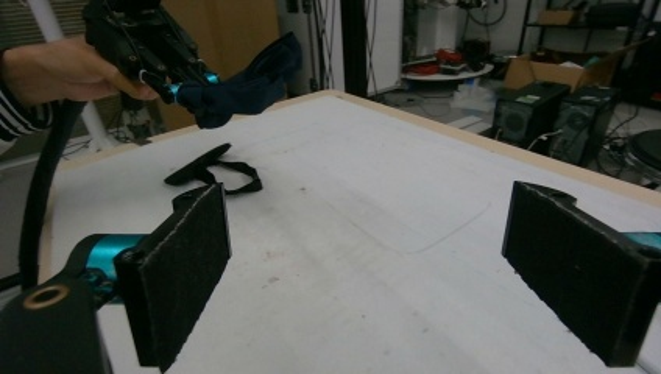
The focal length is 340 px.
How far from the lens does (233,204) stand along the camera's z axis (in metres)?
0.394

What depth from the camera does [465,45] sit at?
3.054 metres

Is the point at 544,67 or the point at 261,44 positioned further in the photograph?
the point at 544,67

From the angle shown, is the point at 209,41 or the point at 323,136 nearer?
the point at 323,136

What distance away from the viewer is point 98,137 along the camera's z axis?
203.1 centimetres

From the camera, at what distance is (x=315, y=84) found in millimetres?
2275

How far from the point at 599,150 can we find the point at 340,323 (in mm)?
1922

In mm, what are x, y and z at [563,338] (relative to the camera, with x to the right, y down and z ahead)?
(155, 102, 224)

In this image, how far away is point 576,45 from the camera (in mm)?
2591

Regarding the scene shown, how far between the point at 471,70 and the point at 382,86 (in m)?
0.854

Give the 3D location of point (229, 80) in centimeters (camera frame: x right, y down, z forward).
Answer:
(-8.2, -8.6, 27.5)

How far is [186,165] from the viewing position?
460mm

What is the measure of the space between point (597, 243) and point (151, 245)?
8.7cm

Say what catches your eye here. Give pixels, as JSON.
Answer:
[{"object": "bow tie", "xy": [250, 86]}]

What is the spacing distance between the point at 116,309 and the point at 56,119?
8.65 inches

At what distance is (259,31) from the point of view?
1.910 meters

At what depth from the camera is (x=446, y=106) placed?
253.8 cm
